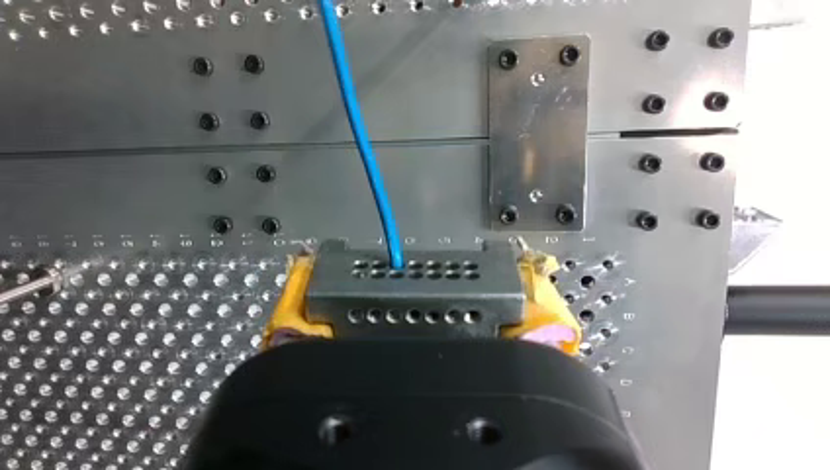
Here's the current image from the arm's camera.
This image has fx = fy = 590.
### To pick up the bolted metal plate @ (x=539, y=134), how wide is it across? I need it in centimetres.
Around 5.4 cm.

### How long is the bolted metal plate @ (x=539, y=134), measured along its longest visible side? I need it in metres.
Around 0.107 m.

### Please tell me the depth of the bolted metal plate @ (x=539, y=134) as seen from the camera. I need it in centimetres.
Around 33.3 cm.

